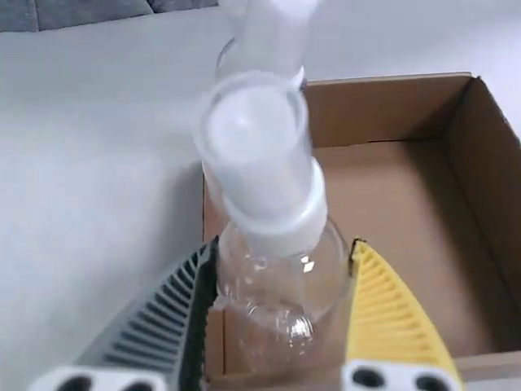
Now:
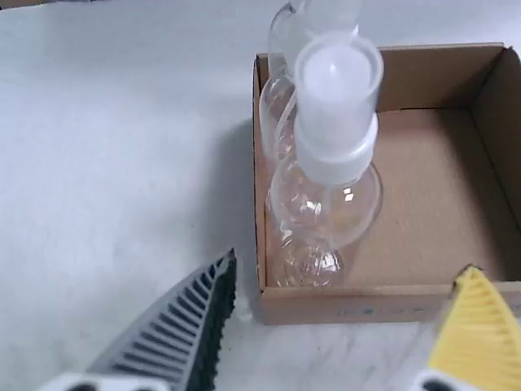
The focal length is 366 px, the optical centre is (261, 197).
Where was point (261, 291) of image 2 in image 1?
[208, 381]
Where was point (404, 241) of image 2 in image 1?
hidden
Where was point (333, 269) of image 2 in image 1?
[302, 332]
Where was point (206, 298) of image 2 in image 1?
on the gripper
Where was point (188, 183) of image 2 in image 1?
[139, 238]
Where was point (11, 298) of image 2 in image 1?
out of view
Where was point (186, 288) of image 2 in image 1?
on the gripper
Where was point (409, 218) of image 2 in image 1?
hidden
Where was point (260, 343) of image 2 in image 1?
out of view
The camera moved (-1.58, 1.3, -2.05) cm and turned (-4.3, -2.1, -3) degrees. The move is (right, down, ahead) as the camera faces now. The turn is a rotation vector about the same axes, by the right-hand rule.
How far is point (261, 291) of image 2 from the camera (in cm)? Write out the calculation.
Same point in image 1: (208, 381)
Lens distortion: small
Corrected for the turn = (208, 381) rotated by (4.3, 2.1, 3) degrees = (215, 344)
Parallax in y = 344 - 291 = 53 px
Pixels from centre = 344 - 197 = 147 px
Depth = (focal length * move down - pixels from centre * move ahead) / parallax = (366 * 1.3 - 147 * (-2.05)) / 53 = (475.8 - (-301.35)) / 53 = 777.15 / 53 = 14.7 cm
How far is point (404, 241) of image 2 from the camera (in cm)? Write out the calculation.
Same point in image 1: hidden, so can't triangulate
Depth by eye ~ 20.6 cm
